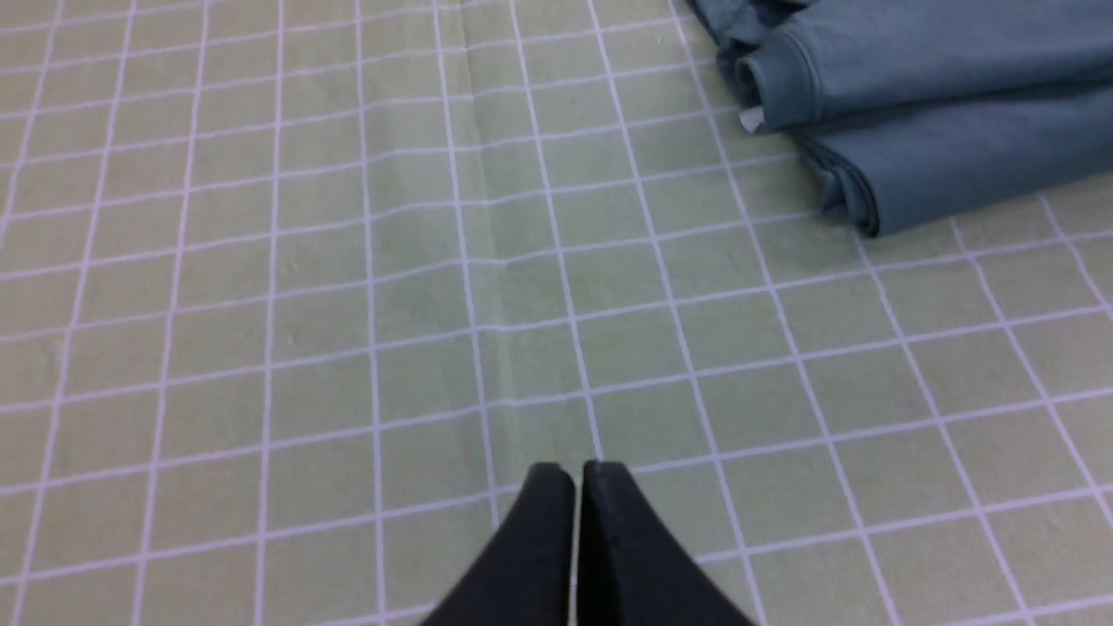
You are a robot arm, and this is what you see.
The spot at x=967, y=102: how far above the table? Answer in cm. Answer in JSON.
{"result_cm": 2.6}

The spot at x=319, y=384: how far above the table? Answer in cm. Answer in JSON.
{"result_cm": 0.0}

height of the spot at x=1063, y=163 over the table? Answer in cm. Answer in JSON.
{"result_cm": 2.1}

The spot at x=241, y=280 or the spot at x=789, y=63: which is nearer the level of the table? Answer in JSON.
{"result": "spot at x=241, y=280"}

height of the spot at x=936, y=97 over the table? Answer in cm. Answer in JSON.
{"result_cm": 2.8}

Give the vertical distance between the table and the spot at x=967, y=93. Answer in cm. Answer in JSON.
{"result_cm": 2.9}

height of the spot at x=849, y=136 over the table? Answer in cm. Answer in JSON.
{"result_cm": 2.1}

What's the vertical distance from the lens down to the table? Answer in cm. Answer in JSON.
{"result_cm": 31.4}

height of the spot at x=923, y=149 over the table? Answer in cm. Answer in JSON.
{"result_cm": 3.1}

